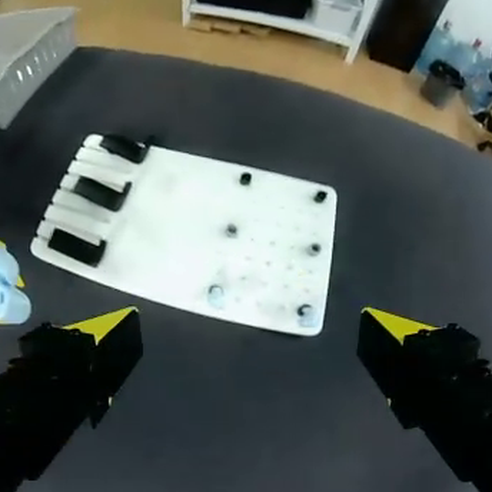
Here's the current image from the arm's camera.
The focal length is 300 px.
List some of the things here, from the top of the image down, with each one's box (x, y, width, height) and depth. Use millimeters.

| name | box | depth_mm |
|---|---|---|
| black trash can | [420, 60, 45, 49] | 1492 |
| white plastic board | [31, 134, 307, 202] | 283 |

